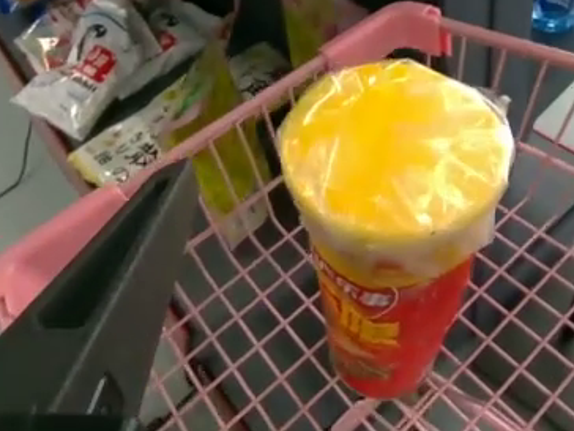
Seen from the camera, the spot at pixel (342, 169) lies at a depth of 159mm.
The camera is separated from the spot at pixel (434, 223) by 145mm.
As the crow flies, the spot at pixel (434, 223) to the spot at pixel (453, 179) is 17mm.
